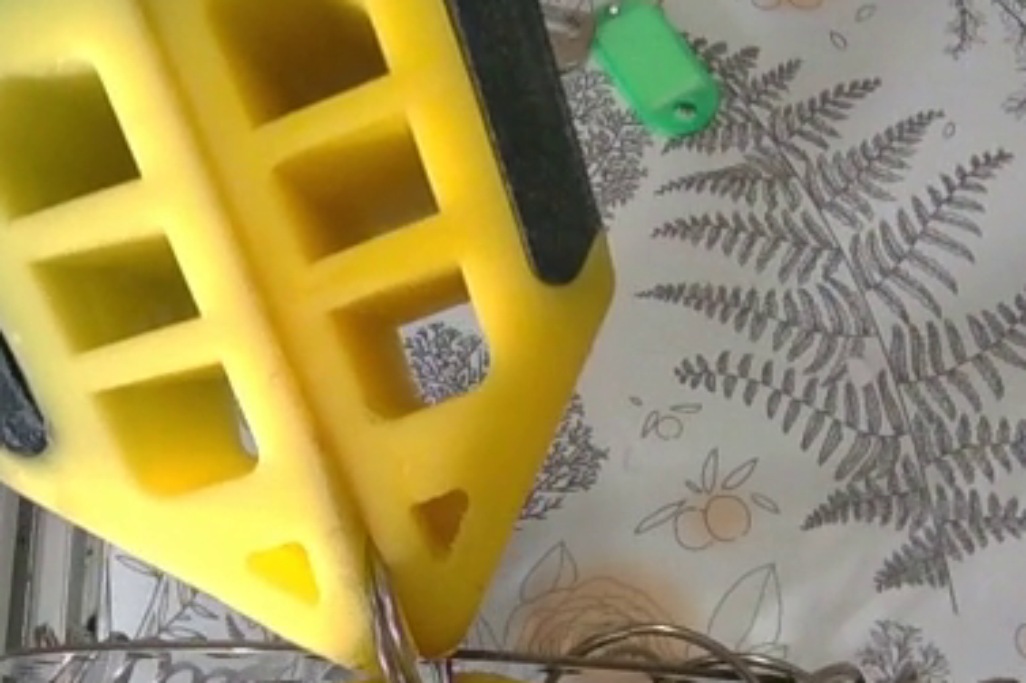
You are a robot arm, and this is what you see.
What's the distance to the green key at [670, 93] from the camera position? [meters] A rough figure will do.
0.28 m, roughly.
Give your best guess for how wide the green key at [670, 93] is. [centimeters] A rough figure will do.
Around 2 cm, I'd say.
